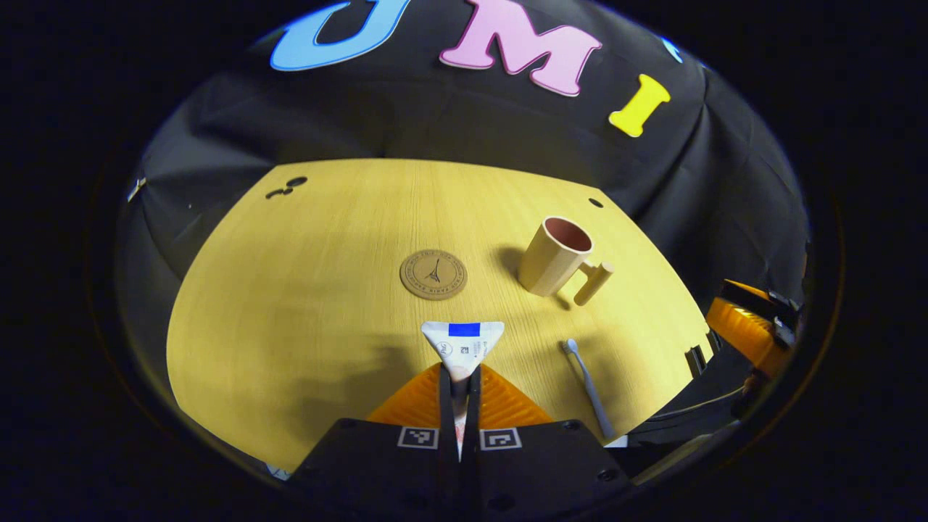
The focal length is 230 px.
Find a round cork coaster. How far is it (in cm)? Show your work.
Pixel: (433, 275)
Opposite edges: (400, 275), (467, 275)
Apparent size = 467 - 400 = 67 px
Actual size ~ 9.2 cm
Depth = focal length * actual size / apparent size = 230 * 9.2 / 67 = 31.6 cm
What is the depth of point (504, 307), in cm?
30.2
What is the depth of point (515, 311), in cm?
30.1
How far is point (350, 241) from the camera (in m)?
0.326
